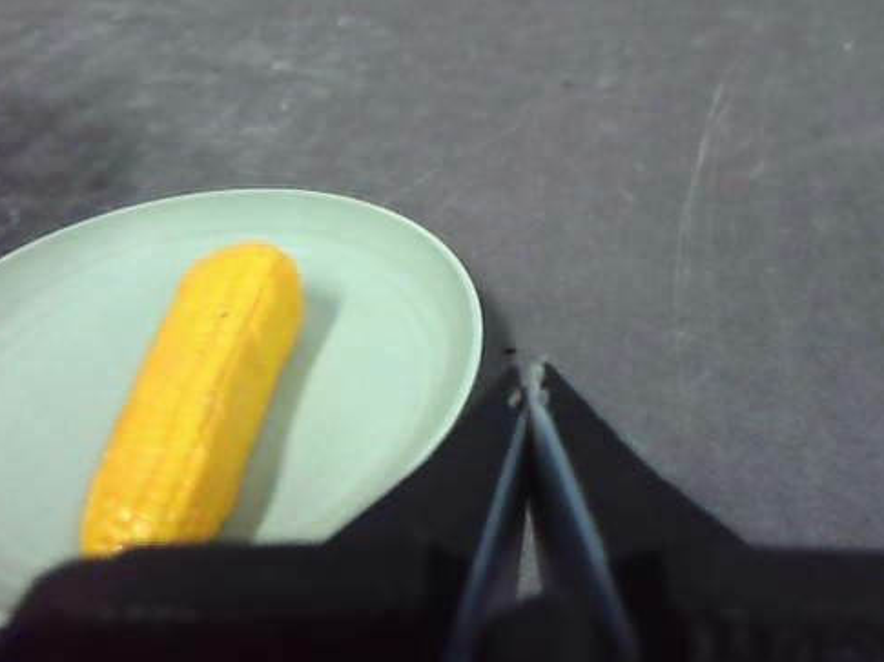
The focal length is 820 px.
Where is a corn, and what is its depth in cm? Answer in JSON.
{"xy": [195, 394], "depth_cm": 24.1}
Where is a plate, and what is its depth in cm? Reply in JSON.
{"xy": [398, 338], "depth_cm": 31.1}
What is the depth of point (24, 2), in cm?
64.0
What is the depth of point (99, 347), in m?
0.31
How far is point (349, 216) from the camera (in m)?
0.35
